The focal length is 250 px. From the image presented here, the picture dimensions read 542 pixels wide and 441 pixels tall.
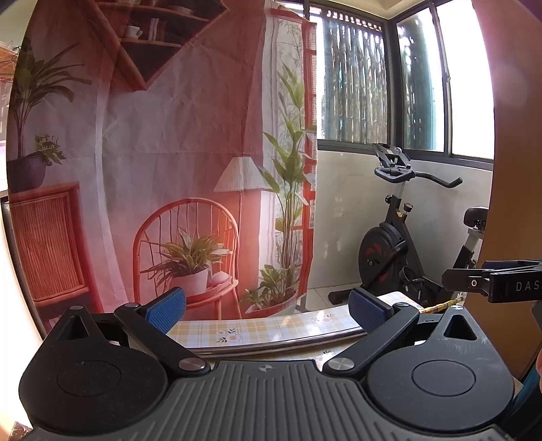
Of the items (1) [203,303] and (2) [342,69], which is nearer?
(1) [203,303]

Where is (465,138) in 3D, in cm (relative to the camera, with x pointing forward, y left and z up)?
(113.0, -123.2, 56.2)

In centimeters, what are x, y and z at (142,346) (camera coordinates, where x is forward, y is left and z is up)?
(6.9, 4.0, -3.8)

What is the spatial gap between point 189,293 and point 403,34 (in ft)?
7.858

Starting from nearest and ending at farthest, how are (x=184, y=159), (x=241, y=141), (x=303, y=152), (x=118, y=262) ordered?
1. (x=118, y=262)
2. (x=184, y=159)
3. (x=241, y=141)
4. (x=303, y=152)

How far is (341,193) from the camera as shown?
166.5 cm

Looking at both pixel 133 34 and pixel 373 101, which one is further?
pixel 373 101

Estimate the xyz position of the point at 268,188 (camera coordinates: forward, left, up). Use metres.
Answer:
(1.005, -0.011, 0.166)

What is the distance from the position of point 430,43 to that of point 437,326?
2115 millimetres

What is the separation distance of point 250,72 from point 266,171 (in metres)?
0.395

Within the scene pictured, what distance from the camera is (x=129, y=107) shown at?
555 millimetres

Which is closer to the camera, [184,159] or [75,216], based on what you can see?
[75,216]

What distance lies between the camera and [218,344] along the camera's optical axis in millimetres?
579

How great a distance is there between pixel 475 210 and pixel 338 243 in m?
1.104

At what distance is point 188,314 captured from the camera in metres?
0.836

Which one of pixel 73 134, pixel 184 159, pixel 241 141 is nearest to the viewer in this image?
pixel 73 134

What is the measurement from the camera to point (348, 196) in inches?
66.17

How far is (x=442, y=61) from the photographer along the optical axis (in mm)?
1082

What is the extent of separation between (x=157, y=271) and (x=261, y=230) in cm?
45.3

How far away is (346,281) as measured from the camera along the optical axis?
1.842 meters

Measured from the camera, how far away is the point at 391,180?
3.446ft

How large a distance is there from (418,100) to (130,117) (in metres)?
1.894

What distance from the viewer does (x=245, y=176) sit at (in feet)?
2.956
